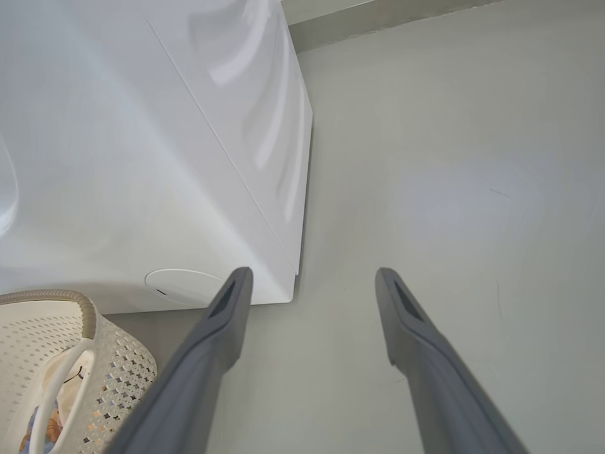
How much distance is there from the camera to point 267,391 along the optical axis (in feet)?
1.13

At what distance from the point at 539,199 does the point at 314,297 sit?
0.31 metres

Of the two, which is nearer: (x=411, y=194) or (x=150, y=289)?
(x=150, y=289)

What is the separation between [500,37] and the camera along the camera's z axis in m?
0.58

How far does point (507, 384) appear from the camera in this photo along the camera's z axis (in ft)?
0.90

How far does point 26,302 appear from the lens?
0.37 m

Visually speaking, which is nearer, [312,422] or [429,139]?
[312,422]

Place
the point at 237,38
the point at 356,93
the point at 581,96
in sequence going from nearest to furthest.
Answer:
the point at 237,38 < the point at 581,96 < the point at 356,93

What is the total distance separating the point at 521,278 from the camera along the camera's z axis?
32.5cm

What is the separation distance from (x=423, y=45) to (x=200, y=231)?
2.133ft

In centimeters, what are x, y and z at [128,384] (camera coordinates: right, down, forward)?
(-18.9, 17.2, 32.8)

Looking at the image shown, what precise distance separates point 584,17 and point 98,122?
0.82 meters

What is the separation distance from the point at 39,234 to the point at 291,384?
0.965ft

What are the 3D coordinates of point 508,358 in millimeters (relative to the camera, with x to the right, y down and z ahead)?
(198, 126, 286)

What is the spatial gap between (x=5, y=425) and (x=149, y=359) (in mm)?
259

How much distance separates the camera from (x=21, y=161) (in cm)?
20.1

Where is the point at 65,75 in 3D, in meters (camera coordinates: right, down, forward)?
(-0.121, -0.077, 0.151)

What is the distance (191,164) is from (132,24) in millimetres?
81

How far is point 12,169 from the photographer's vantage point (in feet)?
0.68

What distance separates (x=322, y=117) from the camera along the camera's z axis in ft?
2.00

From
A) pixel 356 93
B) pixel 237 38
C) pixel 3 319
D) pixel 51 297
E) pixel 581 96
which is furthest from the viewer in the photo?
pixel 356 93

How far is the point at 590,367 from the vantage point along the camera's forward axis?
259 mm
